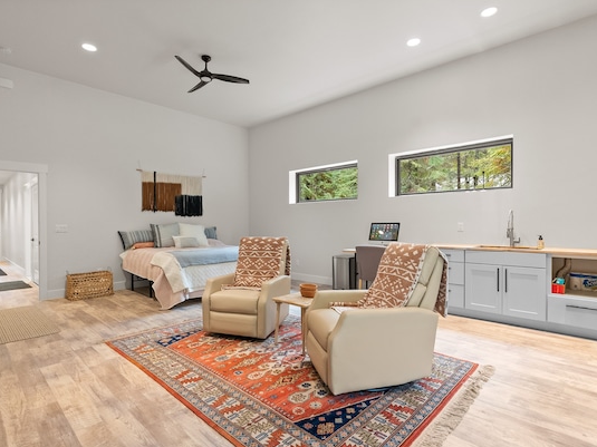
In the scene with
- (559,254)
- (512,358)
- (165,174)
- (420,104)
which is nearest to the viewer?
(512,358)

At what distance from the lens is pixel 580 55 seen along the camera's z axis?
3.57m

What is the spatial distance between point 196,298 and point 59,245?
2256 mm

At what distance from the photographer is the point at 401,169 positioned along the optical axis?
5172 millimetres

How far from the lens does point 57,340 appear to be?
318 cm

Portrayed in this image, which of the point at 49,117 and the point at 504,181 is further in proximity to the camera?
the point at 49,117

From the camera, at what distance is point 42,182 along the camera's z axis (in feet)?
16.1

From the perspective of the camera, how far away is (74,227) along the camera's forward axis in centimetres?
521

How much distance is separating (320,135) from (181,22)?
9.92 ft

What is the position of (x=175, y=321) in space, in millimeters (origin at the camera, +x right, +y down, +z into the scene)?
(-1385, 1110, 3802)

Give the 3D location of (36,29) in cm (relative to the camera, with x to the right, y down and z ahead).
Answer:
(-287, -212, 373)

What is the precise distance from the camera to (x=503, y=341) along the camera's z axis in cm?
316

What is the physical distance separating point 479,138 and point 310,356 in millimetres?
3454

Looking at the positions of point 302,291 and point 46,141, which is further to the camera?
point 46,141

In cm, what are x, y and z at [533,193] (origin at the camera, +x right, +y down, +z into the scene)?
(265, -34, 383)

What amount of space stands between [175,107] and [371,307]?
5.42 metres

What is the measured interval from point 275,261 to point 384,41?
9.23 feet

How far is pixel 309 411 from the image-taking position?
6.44 feet

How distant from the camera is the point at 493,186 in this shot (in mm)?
4265

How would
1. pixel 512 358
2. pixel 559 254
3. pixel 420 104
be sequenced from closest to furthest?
pixel 512 358
pixel 559 254
pixel 420 104

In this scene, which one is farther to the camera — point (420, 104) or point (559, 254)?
point (420, 104)

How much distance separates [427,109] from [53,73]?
5310 mm

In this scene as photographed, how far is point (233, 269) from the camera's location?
4940 mm
